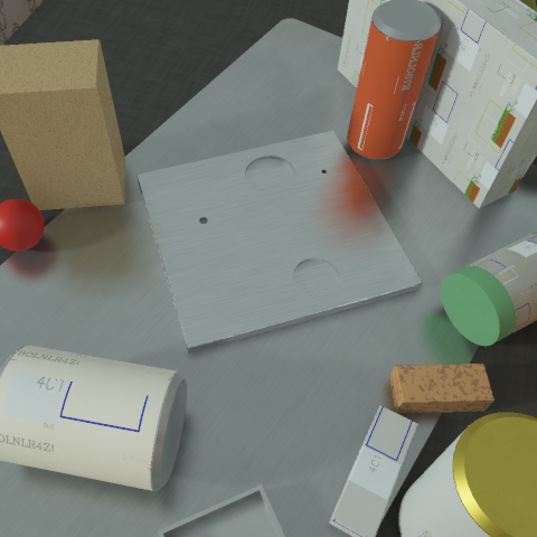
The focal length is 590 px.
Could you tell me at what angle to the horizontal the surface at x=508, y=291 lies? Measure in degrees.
19°.

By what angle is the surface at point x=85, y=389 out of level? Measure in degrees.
5°.

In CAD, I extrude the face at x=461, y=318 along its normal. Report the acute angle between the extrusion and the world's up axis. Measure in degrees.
90°.

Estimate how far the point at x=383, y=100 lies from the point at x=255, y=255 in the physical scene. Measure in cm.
16.9 centimetres.

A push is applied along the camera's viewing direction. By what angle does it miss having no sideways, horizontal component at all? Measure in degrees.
34°.

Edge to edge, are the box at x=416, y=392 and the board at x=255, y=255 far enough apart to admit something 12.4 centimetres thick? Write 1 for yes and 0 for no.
0

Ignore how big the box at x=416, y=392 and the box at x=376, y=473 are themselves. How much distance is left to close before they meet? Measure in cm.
0.5 centimetres.

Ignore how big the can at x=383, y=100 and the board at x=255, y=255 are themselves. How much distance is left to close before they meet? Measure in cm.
0.8 centimetres.

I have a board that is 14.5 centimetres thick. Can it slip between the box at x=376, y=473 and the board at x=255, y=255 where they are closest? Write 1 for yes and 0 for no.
0

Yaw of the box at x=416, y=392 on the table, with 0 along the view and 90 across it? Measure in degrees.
83°.

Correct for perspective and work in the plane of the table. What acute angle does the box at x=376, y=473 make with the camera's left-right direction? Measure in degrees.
63°.

